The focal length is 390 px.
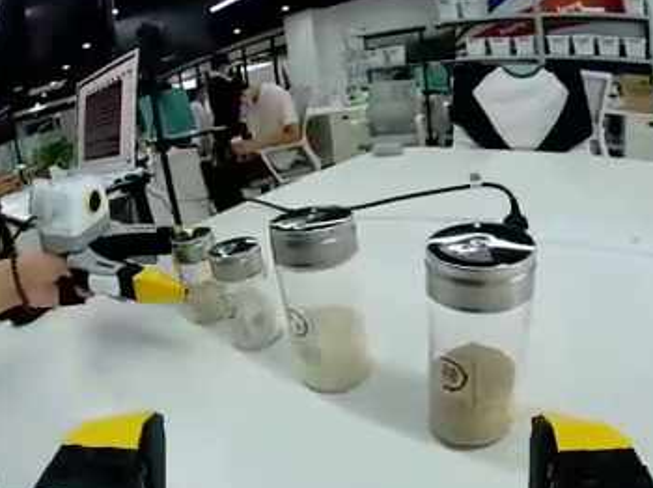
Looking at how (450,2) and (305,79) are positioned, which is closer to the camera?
(450,2)

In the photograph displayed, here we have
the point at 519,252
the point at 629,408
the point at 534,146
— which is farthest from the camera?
the point at 534,146

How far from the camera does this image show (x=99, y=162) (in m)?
0.762

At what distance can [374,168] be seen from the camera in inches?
36.44

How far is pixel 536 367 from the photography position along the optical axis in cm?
24.3

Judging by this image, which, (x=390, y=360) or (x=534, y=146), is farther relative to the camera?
(x=534, y=146)

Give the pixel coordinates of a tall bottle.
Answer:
(478, 362)

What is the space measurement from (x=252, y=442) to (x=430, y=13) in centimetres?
570.8

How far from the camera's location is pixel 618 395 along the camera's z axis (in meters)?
0.194

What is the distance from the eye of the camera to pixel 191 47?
1777 millimetres

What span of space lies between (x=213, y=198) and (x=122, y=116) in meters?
1.734

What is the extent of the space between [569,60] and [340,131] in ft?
9.400

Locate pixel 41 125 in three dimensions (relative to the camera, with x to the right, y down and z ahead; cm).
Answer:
(-427.4, -175.5, 457.3)

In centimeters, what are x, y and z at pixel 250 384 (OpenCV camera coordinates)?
(-5.8, 10.6, 28.2)

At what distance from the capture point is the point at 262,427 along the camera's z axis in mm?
239

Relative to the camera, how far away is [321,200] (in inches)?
28.63

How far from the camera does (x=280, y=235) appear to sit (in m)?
0.229

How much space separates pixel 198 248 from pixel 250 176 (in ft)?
6.564
